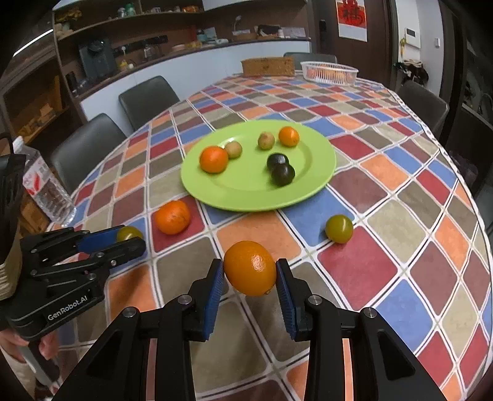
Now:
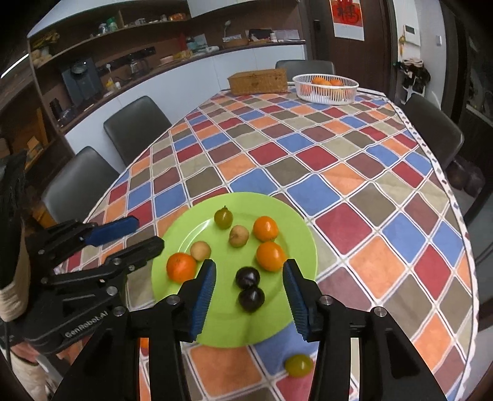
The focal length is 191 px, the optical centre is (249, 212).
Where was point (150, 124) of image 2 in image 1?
[161, 100]
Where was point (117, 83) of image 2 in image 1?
[130, 65]
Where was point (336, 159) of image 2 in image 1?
[340, 113]
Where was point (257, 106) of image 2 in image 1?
[268, 83]
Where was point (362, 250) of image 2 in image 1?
[369, 161]
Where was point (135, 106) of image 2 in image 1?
[149, 83]
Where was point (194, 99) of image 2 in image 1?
[203, 85]
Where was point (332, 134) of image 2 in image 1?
[335, 100]
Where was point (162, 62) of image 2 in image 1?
[173, 49]
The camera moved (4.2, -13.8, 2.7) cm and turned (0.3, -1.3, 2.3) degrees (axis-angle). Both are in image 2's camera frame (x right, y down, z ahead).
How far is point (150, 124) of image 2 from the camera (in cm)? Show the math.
In image 1: (161, 100)
Lens distortion: too large to triangulate
Depth: about 91.0 cm
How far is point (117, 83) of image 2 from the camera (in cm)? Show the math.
In image 1: (130, 65)
Lens distortion: too large to triangulate
Depth: about 92.1 cm
